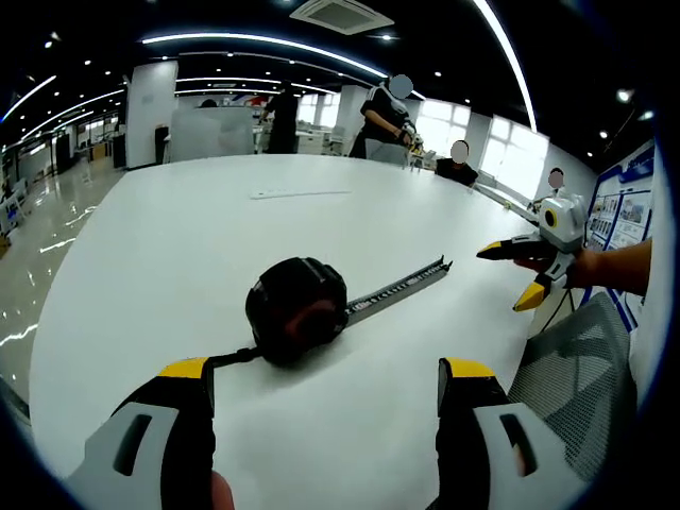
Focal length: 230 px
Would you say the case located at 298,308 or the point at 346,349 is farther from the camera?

the point at 346,349

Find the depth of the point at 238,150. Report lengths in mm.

994 millimetres

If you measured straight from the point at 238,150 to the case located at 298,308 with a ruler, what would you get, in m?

1.134 metres

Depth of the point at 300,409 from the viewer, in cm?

15.8 centimetres

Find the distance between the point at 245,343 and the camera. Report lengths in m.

0.200 metres

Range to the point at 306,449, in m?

0.129 metres

